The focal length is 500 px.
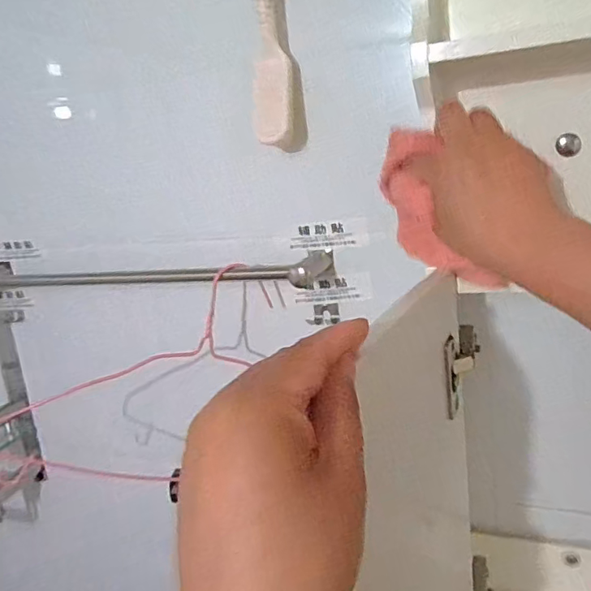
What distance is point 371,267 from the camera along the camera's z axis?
51.1 cm

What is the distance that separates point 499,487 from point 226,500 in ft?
1.506

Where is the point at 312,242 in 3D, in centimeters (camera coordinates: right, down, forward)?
(2.0, -5.8, 53.1)

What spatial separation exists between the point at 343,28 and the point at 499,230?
0.277 meters

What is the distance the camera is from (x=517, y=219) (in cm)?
28.8

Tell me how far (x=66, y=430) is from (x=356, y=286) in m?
0.505

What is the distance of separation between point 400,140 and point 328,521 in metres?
0.294

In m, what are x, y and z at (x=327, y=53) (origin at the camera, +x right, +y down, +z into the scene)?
(0.032, -0.236, 0.467)

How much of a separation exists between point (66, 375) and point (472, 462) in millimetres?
561

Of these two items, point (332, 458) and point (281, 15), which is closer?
point (332, 458)

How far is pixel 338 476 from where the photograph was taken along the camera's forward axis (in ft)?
0.578

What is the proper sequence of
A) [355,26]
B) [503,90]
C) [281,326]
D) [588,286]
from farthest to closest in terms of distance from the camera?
[281,326] > [355,26] > [503,90] > [588,286]

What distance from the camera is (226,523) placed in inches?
6.40

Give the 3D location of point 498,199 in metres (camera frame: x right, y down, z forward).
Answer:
(0.125, -0.059, 0.293)

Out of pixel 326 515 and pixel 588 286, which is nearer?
pixel 326 515

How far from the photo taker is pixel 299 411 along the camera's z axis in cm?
17.6

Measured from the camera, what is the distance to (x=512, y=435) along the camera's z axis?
51.9 centimetres

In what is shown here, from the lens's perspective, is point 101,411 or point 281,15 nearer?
point 281,15

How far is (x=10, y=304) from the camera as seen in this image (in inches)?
28.55

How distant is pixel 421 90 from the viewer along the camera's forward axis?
1.175ft

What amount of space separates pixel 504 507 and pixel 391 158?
39.1cm

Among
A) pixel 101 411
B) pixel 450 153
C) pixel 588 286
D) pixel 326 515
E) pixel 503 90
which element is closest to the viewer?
pixel 326 515

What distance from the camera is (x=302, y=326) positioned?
1.859ft
